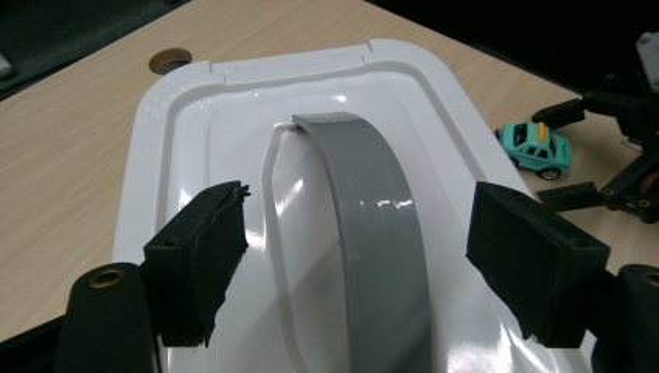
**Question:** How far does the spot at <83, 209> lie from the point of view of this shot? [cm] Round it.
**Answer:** 29cm.

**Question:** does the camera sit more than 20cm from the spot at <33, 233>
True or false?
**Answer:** True.

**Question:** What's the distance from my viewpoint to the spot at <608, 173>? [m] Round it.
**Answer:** 0.31m.

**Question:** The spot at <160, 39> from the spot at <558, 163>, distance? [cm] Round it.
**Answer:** 46cm.

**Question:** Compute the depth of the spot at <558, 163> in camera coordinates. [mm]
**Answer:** 292mm.

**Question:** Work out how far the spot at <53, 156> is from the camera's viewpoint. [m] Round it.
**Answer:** 0.32m.

